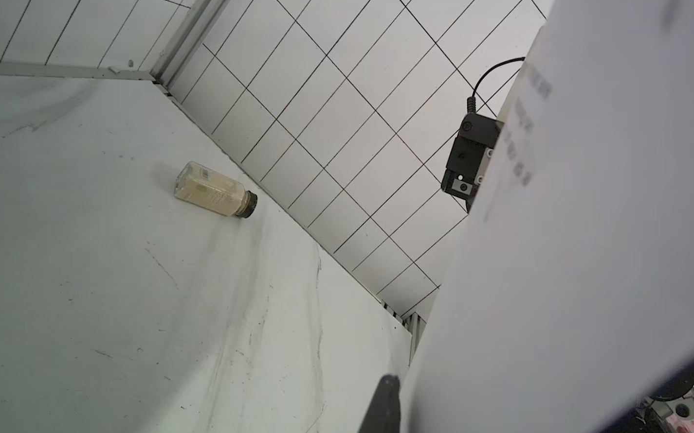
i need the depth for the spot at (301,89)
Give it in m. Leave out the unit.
0.66

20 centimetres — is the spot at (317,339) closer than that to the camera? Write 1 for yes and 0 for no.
0

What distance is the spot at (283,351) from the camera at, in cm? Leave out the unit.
48

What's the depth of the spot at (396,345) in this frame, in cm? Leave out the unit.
67

